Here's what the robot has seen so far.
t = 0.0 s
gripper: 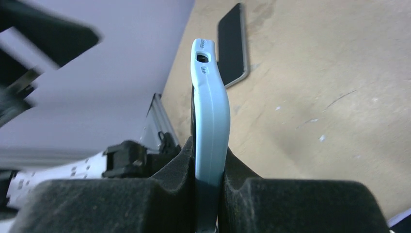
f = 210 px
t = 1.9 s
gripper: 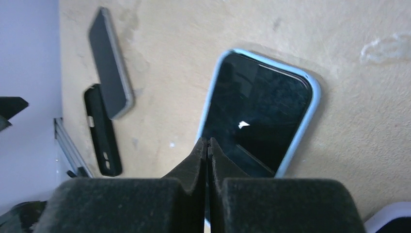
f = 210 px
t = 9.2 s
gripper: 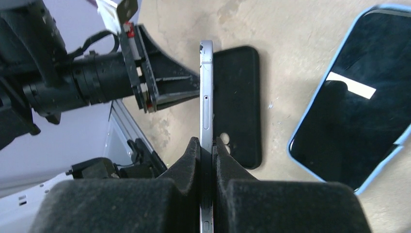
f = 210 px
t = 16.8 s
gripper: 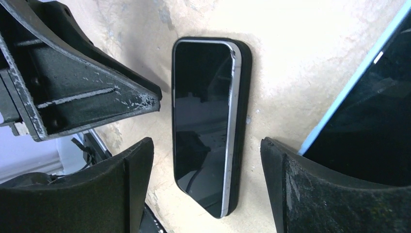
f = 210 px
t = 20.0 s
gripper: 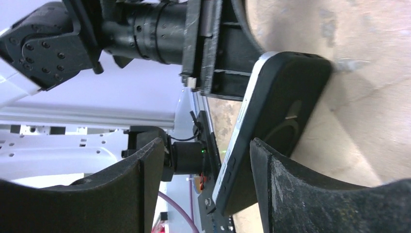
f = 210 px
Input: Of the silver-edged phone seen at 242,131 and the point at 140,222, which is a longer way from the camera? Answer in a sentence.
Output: Of the silver-edged phone seen at 242,131 and the point at 140,222, the more distant from the viewpoint is the silver-edged phone seen at 242,131.
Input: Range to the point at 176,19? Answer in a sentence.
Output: Seen from the camera, the point at 176,19 lies at a depth of 7.2 inches.
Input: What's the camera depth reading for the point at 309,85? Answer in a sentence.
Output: The point at 309,85 is at a depth of 6.0 inches.
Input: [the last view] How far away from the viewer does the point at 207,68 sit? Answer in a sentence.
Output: The camera is separated from the point at 207,68 by 6.9 inches.
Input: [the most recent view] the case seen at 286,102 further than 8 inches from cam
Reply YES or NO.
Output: NO
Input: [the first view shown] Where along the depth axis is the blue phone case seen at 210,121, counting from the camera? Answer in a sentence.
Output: The blue phone case seen at 210,121 has a depth from the camera of 2.8 inches.
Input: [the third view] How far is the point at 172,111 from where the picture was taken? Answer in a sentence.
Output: The distance between the lens and the point at 172,111 is 15.9 inches.
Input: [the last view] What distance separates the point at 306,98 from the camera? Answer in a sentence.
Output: The depth of the point at 306,98 is 6.3 inches.
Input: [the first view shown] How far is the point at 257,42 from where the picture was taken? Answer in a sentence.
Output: The distance between the lens and the point at 257,42 is 12.9 inches.
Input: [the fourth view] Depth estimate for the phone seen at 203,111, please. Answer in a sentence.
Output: Along the camera's viewing axis, the phone seen at 203,111 is 6.8 inches out.
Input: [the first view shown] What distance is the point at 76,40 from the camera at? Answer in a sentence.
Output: The estimated depth of the point at 76,40 from the camera is 7.4 inches.
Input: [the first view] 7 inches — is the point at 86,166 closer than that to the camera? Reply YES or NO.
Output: NO
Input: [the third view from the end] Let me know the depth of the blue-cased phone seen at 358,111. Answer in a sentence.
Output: The blue-cased phone seen at 358,111 lies at roughly 6.8 inches from the camera.
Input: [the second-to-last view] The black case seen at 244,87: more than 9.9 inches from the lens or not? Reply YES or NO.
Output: NO
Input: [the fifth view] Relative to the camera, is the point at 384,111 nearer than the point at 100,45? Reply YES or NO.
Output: YES
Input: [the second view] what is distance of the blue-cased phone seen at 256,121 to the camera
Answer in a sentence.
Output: The blue-cased phone seen at 256,121 lies at roughly 5.6 inches from the camera.
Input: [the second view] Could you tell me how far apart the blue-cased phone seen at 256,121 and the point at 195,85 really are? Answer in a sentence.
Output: From the blue-cased phone seen at 256,121 to the point at 195,85 it is 3.0 inches.
